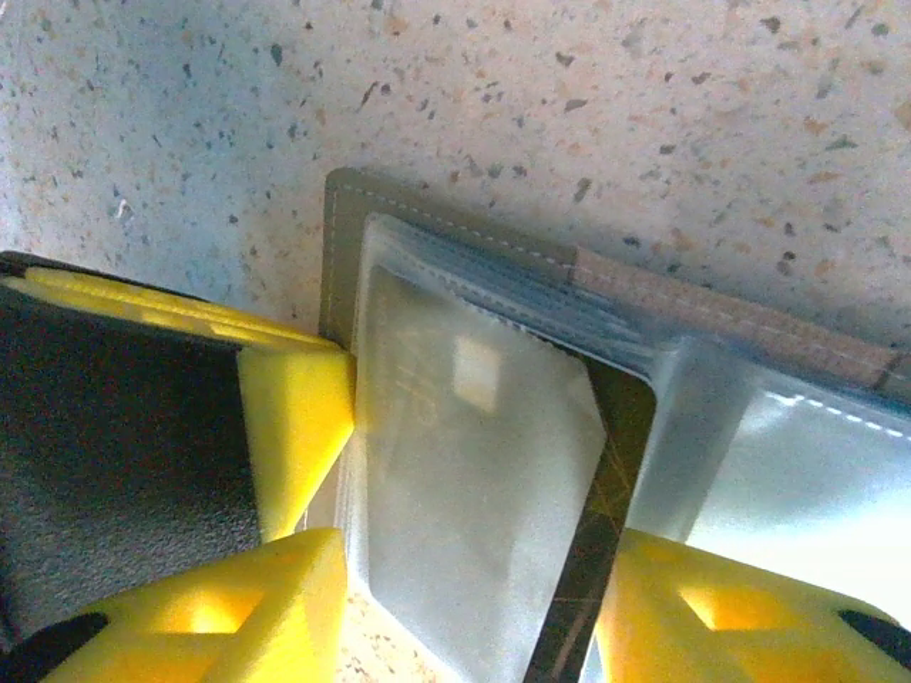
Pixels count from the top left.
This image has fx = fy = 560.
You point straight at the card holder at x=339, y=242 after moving 1.1 in to the left and 1.5 in up.
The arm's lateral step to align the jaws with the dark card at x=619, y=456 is 1.0 in to the right.
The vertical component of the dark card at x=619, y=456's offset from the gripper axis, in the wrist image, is 0.7 in up.
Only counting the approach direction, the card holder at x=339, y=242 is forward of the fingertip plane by 2.2 in.
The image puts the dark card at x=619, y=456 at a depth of 3.5 in.
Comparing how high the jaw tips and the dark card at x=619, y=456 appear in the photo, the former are lower.
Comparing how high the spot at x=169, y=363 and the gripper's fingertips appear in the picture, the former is higher.
